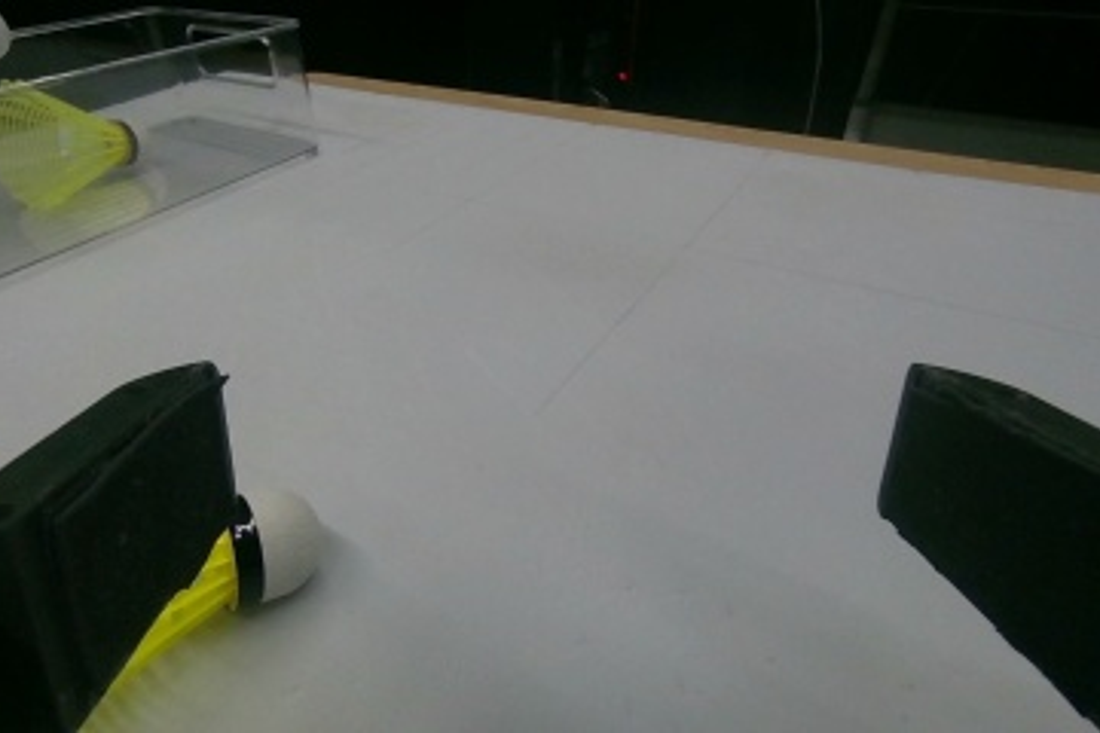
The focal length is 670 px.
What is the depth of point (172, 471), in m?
0.071
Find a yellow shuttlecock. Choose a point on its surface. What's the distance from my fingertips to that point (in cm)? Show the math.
Where the fingertips would meet: pixel (552, 405), depth ≈ 11.2 cm
Yellow shuttlecock: pixel (53, 145), depth ≈ 29.4 cm
Forward = object depth - fingertip depth = 29.4 - 11.2 = 18.2 cm
Right of the fingertips ≈ -20.8 cm
Down from the fingertips ≈ -10.5 cm
Distance = √(forward² + right² + down²) = √(18.2² + (-20.8)² + (-10.5)²) = 29.6 cm
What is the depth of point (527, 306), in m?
0.267
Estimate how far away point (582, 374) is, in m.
0.231
